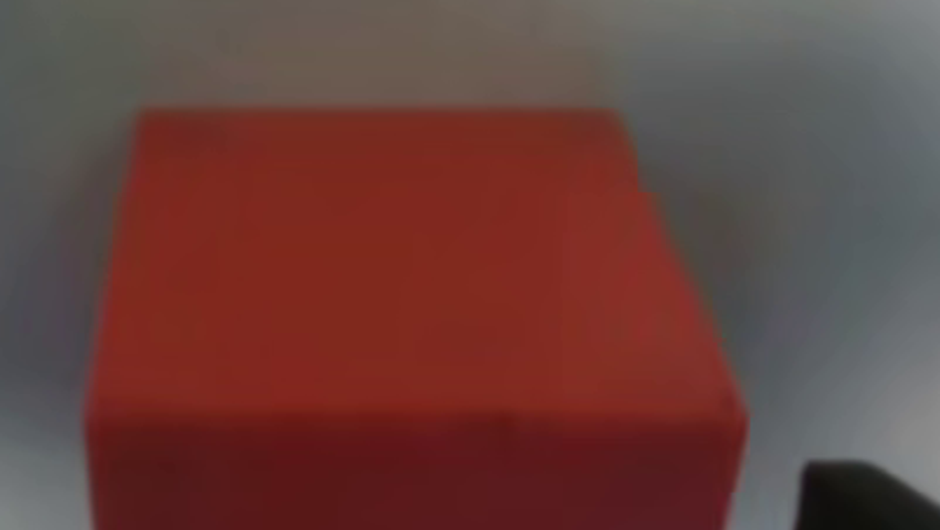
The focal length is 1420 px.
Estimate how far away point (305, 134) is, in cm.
12.8
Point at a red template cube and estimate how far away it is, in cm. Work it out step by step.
Location: (416, 423)
Edges: (90, 413), (741, 413)
Apparent size = 741 - 90 = 651 px
True size ≈ 4.4 cm
Distance = focal length · true size / apparent size = 1420 · 4.4 / 651 = 9.6 cm
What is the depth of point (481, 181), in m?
0.12
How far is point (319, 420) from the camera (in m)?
0.10
